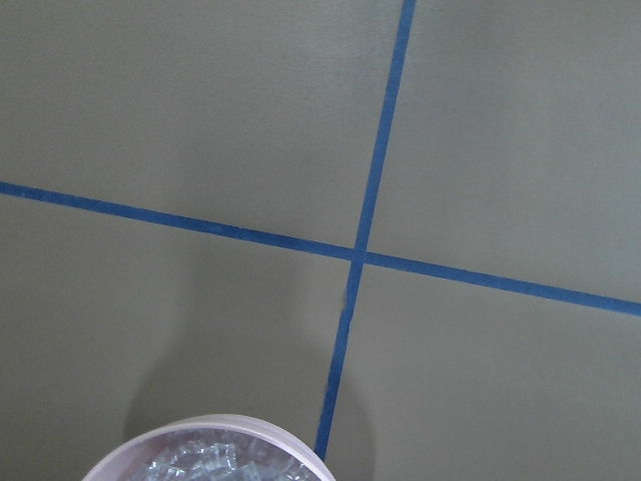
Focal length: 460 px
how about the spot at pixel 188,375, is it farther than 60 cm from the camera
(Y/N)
N
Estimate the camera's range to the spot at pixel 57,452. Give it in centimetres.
38.8 cm
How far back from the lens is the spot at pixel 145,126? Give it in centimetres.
39.2 cm
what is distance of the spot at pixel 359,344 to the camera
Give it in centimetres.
38.0 cm
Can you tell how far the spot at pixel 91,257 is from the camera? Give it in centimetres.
39.1 cm
